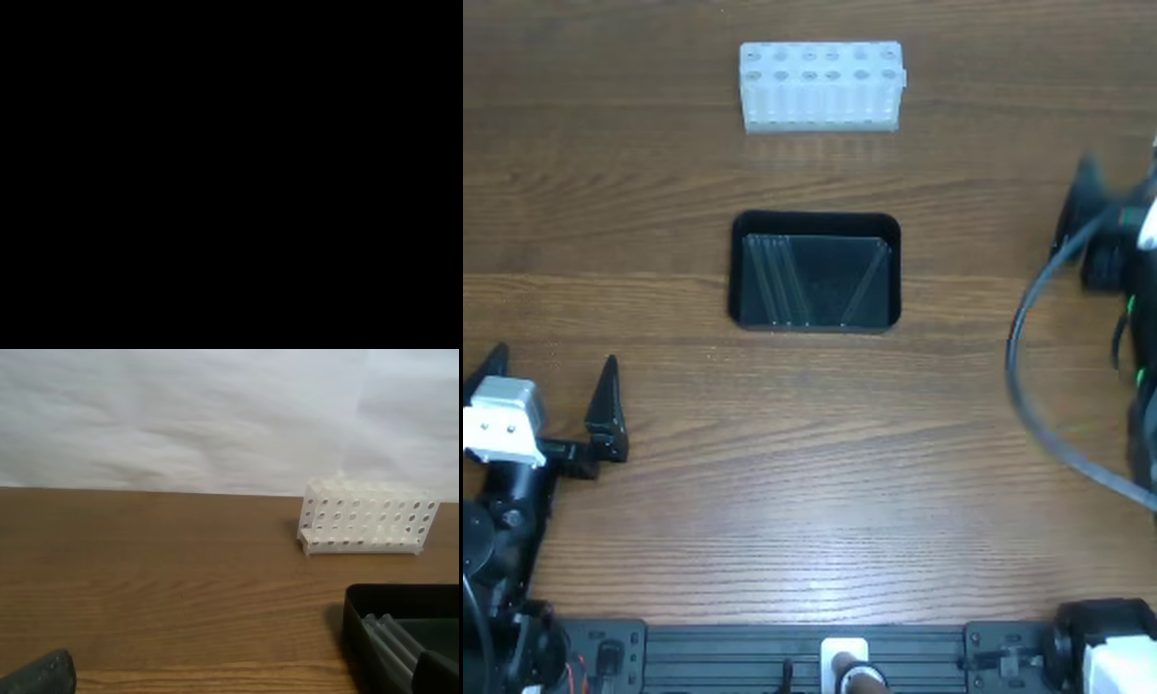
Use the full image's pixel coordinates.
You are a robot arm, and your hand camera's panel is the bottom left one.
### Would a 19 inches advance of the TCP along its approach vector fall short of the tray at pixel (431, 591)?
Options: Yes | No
No

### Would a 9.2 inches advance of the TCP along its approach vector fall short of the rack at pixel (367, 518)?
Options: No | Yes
Yes

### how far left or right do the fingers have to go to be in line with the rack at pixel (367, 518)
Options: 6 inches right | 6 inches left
6 inches right

